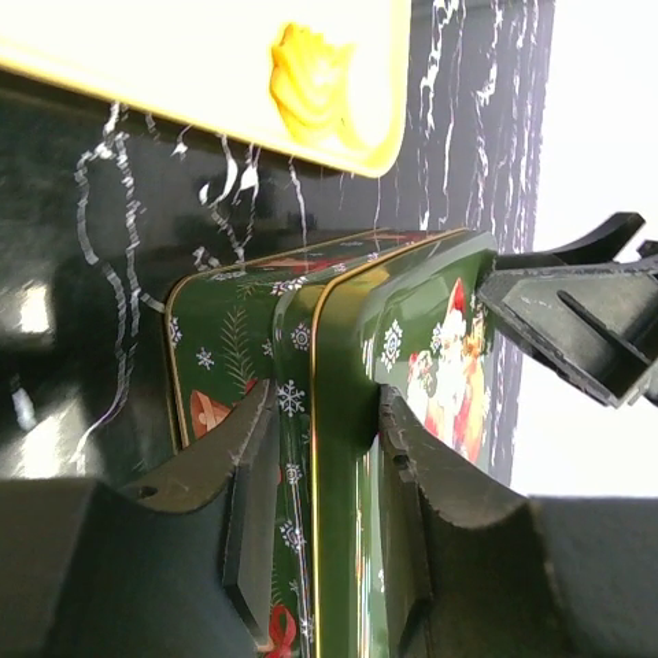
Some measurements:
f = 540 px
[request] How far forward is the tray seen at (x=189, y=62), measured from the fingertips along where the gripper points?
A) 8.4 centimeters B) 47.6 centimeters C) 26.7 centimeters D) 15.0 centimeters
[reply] A
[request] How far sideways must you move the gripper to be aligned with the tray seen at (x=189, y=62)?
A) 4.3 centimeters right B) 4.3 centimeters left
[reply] B
